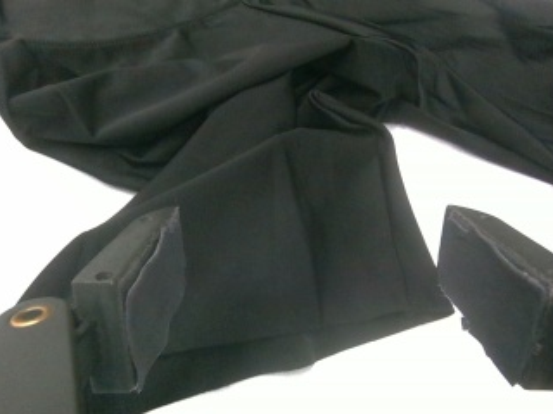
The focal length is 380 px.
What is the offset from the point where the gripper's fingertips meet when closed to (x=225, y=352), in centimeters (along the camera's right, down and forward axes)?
(-2.6, 4.1, 1.2)

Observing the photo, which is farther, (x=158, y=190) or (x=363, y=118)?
(x=363, y=118)

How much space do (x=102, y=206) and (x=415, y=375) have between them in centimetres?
14.7

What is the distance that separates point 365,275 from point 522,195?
10.6cm

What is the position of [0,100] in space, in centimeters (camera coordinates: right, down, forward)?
(-11.3, -4.4, 15.2)

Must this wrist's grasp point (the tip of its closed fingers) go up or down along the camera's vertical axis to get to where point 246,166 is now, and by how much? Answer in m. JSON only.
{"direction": "up", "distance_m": 0.025}

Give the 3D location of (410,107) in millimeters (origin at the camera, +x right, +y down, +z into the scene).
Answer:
(76, -56, 213)

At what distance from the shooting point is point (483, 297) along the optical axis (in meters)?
0.080

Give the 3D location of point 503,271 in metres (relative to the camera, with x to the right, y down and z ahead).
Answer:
(0.045, 0.013, 0.075)

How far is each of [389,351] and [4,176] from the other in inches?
7.20

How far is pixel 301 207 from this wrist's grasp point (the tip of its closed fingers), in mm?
51

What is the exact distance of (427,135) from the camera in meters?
0.213

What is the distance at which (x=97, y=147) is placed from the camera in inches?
6.61

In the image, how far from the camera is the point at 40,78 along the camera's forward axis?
0.563 ft

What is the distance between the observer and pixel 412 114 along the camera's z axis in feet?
0.701

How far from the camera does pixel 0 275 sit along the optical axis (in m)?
0.144

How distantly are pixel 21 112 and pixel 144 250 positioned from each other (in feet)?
0.392

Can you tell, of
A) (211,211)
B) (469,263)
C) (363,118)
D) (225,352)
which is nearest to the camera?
(469,263)

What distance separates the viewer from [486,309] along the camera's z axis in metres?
0.080

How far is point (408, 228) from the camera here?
0.170 m

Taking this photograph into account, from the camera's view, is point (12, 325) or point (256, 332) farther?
point (256, 332)

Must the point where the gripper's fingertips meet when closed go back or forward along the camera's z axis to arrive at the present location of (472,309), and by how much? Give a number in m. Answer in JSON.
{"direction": "back", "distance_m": 0.030}

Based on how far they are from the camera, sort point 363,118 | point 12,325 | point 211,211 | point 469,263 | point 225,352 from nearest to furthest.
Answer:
point 12,325 < point 469,263 < point 225,352 < point 211,211 < point 363,118

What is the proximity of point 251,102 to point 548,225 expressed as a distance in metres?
0.160

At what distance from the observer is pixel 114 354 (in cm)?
6.5

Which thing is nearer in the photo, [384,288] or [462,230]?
[462,230]

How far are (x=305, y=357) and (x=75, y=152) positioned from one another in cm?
13.4
